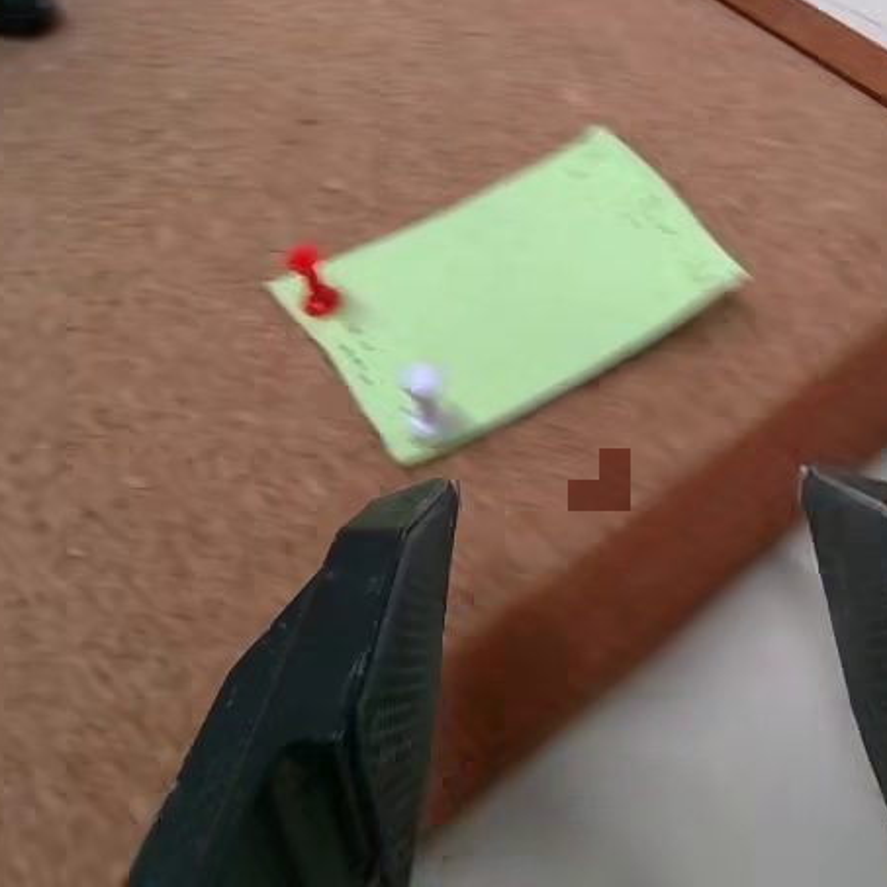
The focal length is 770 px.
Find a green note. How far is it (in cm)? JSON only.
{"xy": [553, 275], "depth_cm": 15.9}
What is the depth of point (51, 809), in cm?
10.5
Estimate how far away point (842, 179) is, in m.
0.18
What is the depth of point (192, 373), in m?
0.14
